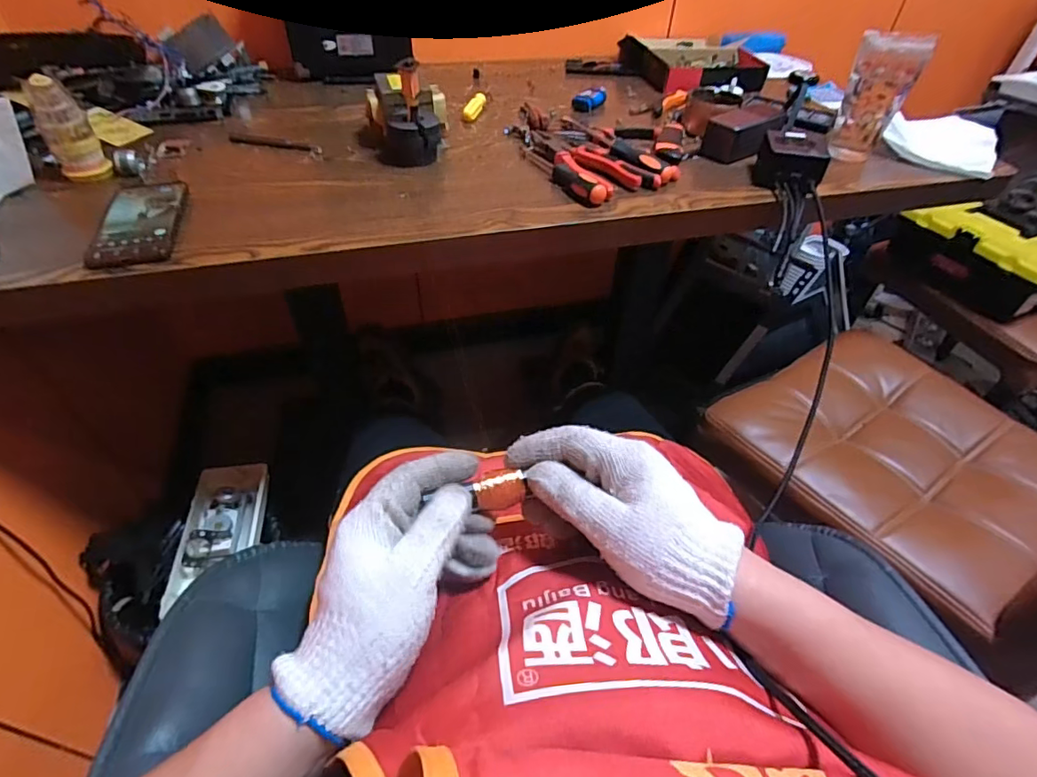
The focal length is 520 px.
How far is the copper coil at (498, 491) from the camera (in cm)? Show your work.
Edge pixels: (470, 490), (526, 490)
Actual size across the line of sight ~ 3.6 cm
Size in pixels = 526 - 470 = 56 px
Distance from the camera = focal length * actual size / size in pixels = 520 * 3.6 / 56 = 33.4 cm
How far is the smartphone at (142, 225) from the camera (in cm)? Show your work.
Edge pixels: (84, 265), (186, 185)
Actual size across the line of sight ~ 13.7 cm
Size in pixels = sqrt((186 - 84)**2 + (265 - 185)**2) = 130 px
Distance from the camera = focal length * actual size / size in pixels = 520 * 13.7 / 130 = 54.8 cm
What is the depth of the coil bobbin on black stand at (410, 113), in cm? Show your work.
Edge pixels: (407, 58), (407, 167)
Actual size across the line of sight ~ 14.4 cm
Size in pixels = 167 - 58 = 109 px
Distance from the camera = focal length * actual size / size in pixels = 520 * 14.4 / 109 = 68.7 cm
